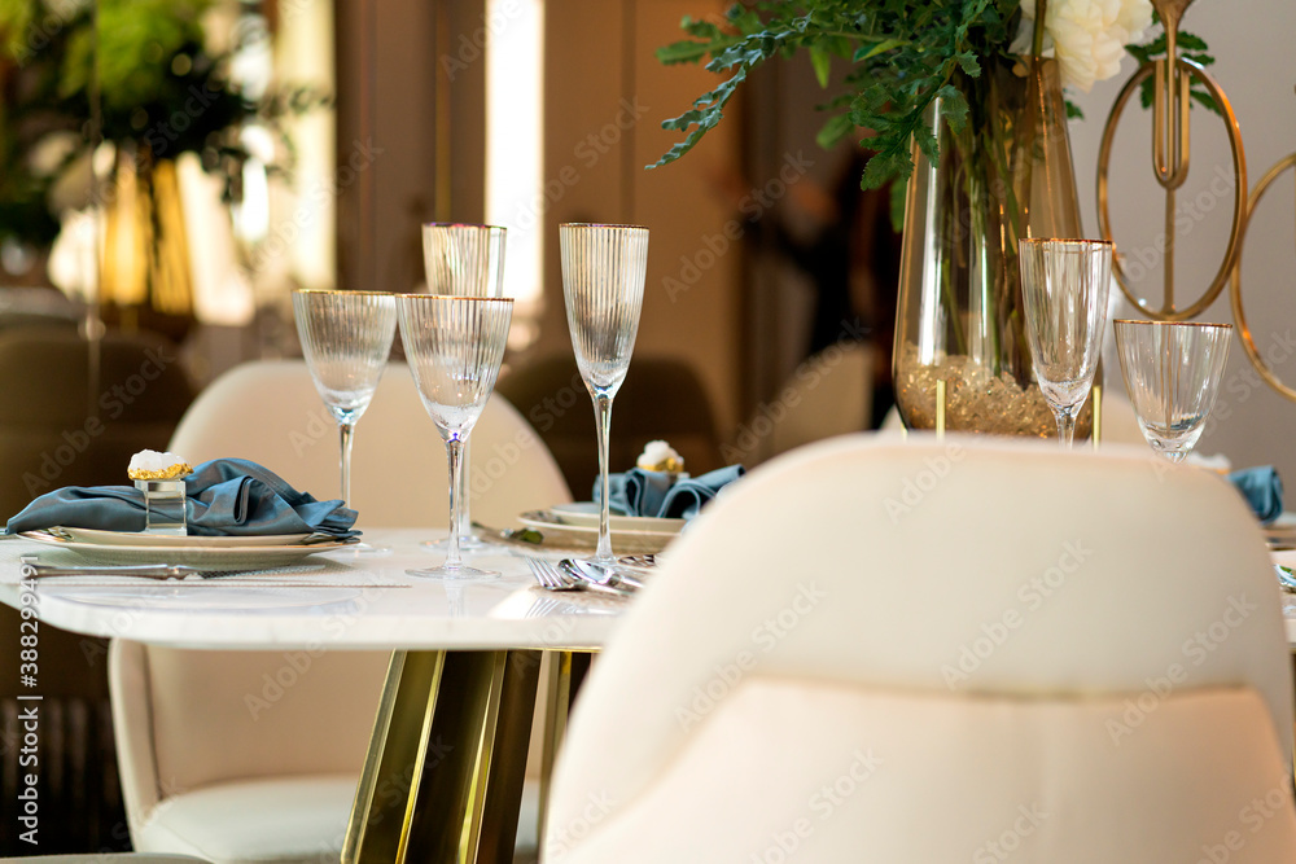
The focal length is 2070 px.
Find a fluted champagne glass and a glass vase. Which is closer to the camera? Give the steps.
Fluted champagne glass: pixel (603, 325), depth ≈ 159.2 cm
Glass vase: pixel (981, 254), depth ≈ 175.9 cm
Compare the depths: 159.2 < 175.9
Closer to the camera: fluted champagne glass
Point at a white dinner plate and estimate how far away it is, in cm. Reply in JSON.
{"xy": [185, 552], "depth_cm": 152.6}
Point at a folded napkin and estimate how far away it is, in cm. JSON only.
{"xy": [664, 492], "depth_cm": 182.7}
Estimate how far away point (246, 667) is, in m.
2.006
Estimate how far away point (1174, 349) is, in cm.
160.8
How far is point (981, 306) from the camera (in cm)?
175.4
